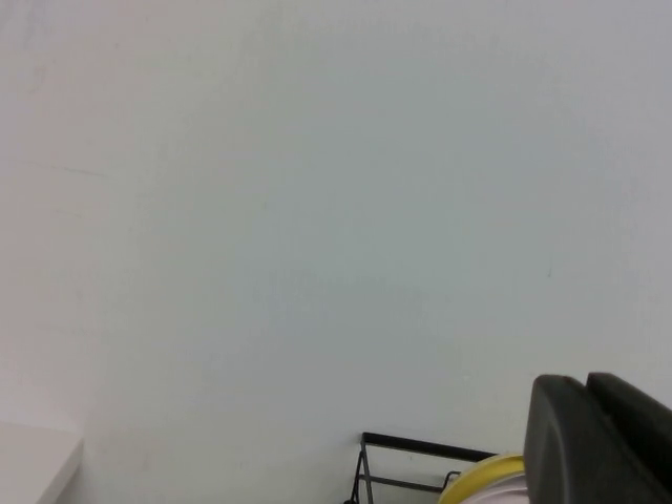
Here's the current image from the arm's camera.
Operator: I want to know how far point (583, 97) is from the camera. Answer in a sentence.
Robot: Its depth is about 61.7cm.
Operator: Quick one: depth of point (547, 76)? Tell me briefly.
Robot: 61.1cm, roughly.
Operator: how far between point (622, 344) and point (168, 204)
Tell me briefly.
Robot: Close to 50.6cm.
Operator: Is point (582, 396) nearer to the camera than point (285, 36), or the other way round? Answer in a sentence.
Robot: The closer one is point (582, 396).
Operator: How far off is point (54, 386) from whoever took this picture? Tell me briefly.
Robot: 71.0cm.
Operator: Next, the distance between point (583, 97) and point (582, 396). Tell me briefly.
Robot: Roughly 58.4cm in a straight line.
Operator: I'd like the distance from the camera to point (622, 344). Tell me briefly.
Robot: 69.4cm or so.
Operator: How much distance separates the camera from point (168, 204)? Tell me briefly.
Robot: About 64.8cm from the camera.
